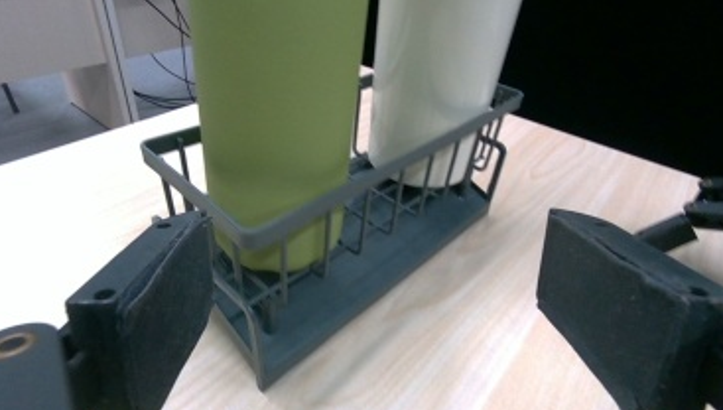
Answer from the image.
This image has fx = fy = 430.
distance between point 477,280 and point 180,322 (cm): 24
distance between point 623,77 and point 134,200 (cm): 69
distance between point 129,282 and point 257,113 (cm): 10
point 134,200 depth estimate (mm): 333
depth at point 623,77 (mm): 656
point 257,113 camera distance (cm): 16
